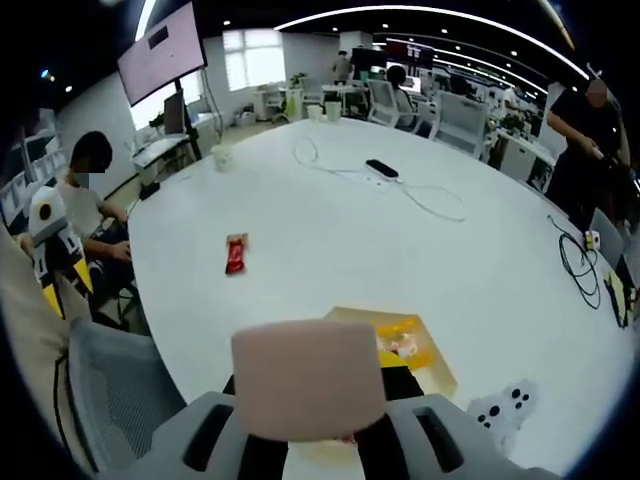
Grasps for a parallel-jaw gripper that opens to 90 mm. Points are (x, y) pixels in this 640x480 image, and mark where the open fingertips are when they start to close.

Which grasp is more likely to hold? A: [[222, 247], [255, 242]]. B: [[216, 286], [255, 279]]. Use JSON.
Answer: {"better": "A", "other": "misses"}

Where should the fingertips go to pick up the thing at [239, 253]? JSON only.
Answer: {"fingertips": [[224, 256], [248, 252]]}

